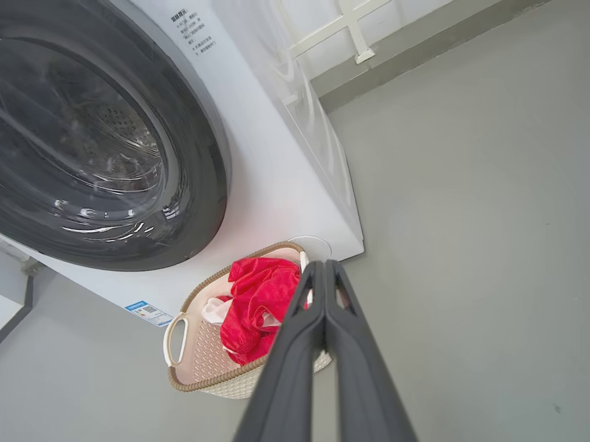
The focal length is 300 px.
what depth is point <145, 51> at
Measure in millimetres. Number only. 348
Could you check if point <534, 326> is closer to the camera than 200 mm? No.
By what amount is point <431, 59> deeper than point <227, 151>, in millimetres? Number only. 529
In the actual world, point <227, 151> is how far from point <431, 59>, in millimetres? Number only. 889
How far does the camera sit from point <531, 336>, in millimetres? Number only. 354
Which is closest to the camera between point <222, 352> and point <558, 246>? point <558, 246>
